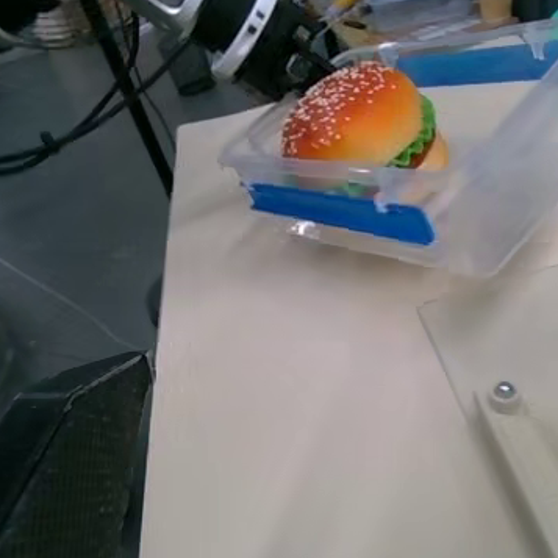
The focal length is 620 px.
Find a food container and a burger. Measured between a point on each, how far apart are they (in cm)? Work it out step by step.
Food container: pixel (413, 222), depth ≈ 30.9 cm
Burger: pixel (364, 114), depth ≈ 34.4 cm
Gap in the image plane ≈ 6.9 cm
Depth gap = 34.4 - 30.9 = 3.5 cm
Straight-line distance = sqrt(gap in the image plane^2 + depth gap^2) = sqrt(6.9^2 + 3.5^2) = 7.7 cm
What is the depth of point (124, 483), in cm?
8.7
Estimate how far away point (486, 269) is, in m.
0.33
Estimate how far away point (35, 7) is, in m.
0.38
